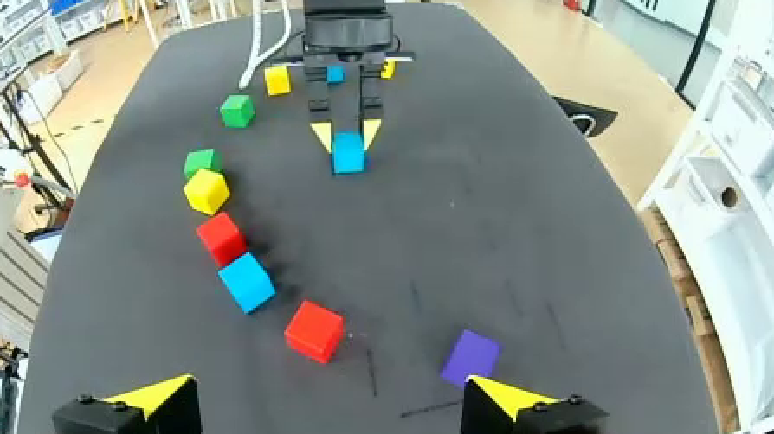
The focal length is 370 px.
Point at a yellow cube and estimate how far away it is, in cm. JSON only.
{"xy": [206, 189], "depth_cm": 32.5}
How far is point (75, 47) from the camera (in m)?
3.014
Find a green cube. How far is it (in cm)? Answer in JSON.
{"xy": [238, 111], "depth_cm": 40.5}
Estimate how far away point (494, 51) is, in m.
0.539
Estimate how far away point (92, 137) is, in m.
1.781
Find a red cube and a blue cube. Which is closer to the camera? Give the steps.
Red cube: at (316, 331), depth ≈ 24.6 cm
Blue cube: at (246, 275), depth ≈ 27.2 cm
Depths: 24.6 < 27.2
Closer: red cube
